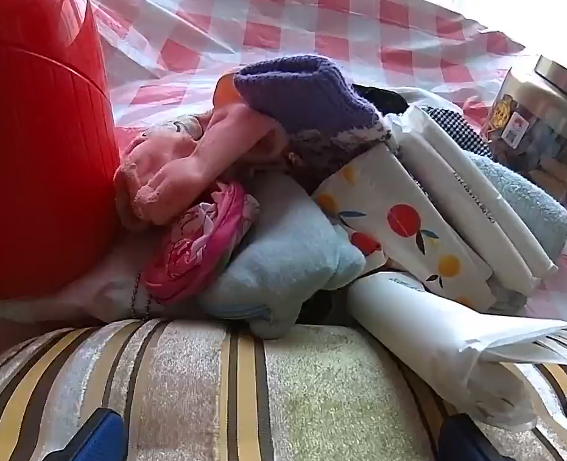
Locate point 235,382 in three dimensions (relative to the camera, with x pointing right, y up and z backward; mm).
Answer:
(-16, -49, -114)

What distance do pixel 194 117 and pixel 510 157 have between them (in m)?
0.271

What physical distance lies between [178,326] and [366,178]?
12.0 centimetres

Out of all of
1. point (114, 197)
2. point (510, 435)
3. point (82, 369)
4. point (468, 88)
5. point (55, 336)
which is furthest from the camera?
point (468, 88)

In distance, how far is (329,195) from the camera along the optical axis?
19.8cm

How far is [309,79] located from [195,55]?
0.401 meters

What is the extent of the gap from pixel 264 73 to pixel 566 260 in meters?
0.344

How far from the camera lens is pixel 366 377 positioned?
0.119 m

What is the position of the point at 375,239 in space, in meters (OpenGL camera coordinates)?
(0.046, -0.004, -0.187)

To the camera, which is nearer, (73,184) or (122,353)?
(122,353)

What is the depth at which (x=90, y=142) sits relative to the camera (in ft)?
0.560

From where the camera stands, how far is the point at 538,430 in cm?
9.1

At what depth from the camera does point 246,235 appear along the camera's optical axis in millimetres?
176

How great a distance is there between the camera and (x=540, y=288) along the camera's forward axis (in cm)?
26.5

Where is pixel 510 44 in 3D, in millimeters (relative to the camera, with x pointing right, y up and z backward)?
(450, 405, -597)

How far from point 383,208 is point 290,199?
0.049 meters

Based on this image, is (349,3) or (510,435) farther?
(349,3)

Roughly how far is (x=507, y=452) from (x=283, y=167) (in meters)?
0.174

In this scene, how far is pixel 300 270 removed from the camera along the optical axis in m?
0.153

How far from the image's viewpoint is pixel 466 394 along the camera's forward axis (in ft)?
0.297

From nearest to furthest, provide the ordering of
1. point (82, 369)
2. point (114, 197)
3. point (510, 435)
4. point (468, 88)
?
1. point (510, 435)
2. point (82, 369)
3. point (114, 197)
4. point (468, 88)

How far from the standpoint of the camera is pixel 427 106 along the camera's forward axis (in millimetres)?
287

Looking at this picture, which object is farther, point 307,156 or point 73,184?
point 307,156
